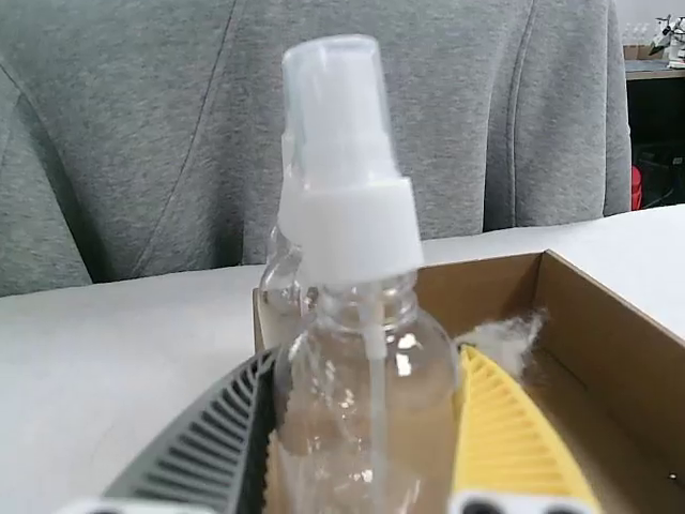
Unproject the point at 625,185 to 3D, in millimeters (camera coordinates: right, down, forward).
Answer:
(254, -59, 424)

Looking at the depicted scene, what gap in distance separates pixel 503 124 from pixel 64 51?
1.028 feet

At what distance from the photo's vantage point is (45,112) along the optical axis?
1.041ft

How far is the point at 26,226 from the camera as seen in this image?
344 mm

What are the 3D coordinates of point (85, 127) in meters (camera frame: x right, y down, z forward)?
(-0.164, -0.083, 0.322)

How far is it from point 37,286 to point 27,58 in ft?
0.526

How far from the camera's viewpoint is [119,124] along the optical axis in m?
0.323

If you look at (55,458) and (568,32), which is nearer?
(55,458)

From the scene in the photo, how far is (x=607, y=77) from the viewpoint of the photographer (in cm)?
38.6

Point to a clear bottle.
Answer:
[359,396]

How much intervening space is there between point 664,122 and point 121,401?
1.664 meters

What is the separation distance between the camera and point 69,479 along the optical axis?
0.692 feet

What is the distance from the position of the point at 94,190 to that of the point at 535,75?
0.337 metres

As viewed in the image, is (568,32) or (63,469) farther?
(568,32)

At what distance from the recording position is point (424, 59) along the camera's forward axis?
33.6 centimetres

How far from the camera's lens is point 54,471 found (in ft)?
0.702

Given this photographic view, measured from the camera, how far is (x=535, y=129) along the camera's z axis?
1.273 feet
